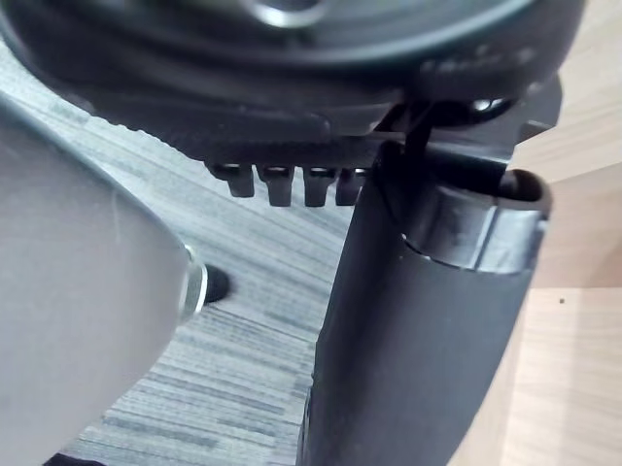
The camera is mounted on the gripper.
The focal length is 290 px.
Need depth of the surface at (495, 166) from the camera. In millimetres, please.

Roughly 46 millimetres.

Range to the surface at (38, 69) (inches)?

Roughly 1.6 inches.

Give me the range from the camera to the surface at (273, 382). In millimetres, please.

Roughly 519 millimetres.

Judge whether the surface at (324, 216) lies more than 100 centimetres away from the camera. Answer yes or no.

No.

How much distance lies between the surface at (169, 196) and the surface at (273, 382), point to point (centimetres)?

Roughly 37.1 centimetres.

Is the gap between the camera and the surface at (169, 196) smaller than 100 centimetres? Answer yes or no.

Yes.

